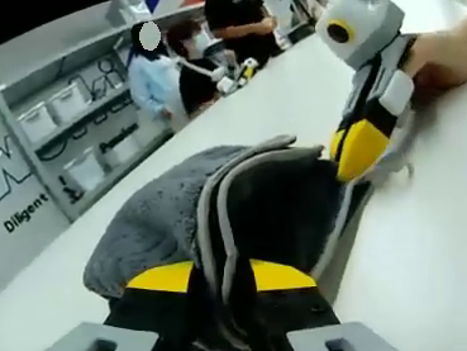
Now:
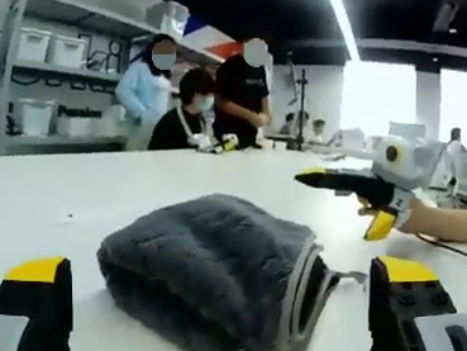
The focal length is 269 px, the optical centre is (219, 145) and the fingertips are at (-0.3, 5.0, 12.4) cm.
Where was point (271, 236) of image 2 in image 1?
[177, 191]
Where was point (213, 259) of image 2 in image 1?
[147, 249]
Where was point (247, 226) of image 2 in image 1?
[160, 193]
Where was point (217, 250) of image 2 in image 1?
[151, 236]
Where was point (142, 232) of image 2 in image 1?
[97, 253]
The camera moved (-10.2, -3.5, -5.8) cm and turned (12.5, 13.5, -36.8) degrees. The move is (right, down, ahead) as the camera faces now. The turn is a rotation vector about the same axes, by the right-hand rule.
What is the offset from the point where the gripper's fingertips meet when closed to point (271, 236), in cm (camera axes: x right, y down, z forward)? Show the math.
Match in image 1: (177, 191)
Lens distortion: small
With the camera's turn undone = (177, 191) rotated by (-12.5, -13.5, 36.8) degrees = (66, 195)
Disparity in x = 66 − 271 = -205 px
Pixels from centre = 66 − 219 = -153 px
Depth = (focal length × move right − pixels from centre × move ahead) / disparity = (269 × (-10.2) − (-153) × (-5.8)) / (-205) = (-2743.8 − 887.4) / (-205) = -3631.2 / (-205) = 17.7 cm
Right of the camera ≈ 3.6 cm
Down from the camera ≈ 6.3 cm
From the fingertips = (right, down, depth) − fingertips = (3.6, 6.3, 17.7) − (-0.3, 5.0, 12.4) = (3.9, 1.3, 5.3) cm
If I closed now, would that point be between the fingertips? no
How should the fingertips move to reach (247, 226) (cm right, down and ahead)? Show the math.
Match in image 1: (160, 193)
Lens distortion: small
With the camera's turn undone = (160, 193) rotated by (-12.5, -13.5, 36.8) degrees = (48, 186)
Disparity in x = 48 − 247 = -199 px
Pixels from centre = 48 − 219 = -171 px
Depth = (focal length × move right − pixels from centre × move ahead) / disparity = (269 × (-10.2) − (-171) × (-5.8)) / (-199) = (-2743.8 − 991.8) / (-199) = -3735.6 / (-199) = 18.8 cm
Right of the camera ≈ 2.0 cm
Down from the camera ≈ 5.8 cm
From the fingertips = (right, down, depth) − fingertips = (2.0, 5.8, 18.8) − (-0.3, 5.0, 12.4) = (2.3, 0.8, 6.4) cm
If I closed now, would that point be between the fingertips? no
